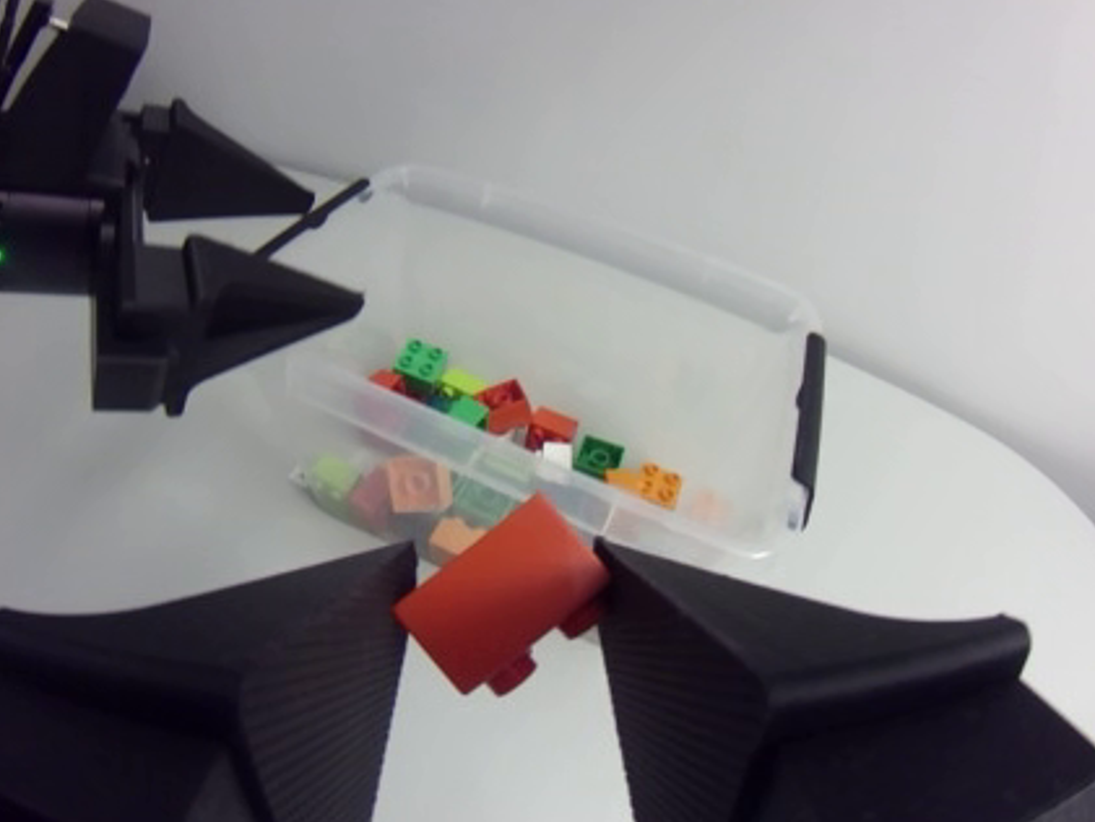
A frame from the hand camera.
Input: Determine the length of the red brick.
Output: Maybe 1.3 in.
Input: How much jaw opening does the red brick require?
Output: Around 0.8 in, I'd say.
